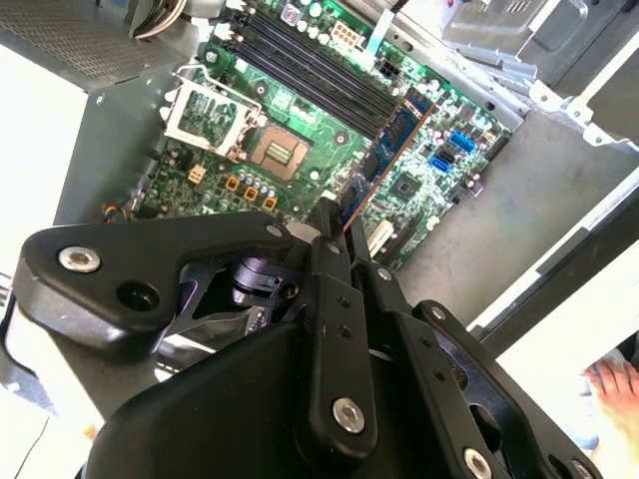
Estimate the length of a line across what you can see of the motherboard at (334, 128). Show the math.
Real size ~ 26.5 cm
Edges: (166, 95), (490, 160)
Size in pixels = sqrt((490 - 166)**2 + (160 - 95)**2) = 330 px
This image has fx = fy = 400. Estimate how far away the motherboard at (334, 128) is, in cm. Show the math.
Depth = focal length * real size / size in pixels = 400 * 26.5 / 330 = 32.1 cm
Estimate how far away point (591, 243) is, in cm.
19.8
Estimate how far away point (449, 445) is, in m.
0.064
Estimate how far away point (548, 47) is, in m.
0.301
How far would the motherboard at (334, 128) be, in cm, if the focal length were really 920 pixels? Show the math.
Depth = focal length * real size / size in pixels = 920 * 26.5 / 330 = 73.9 cm
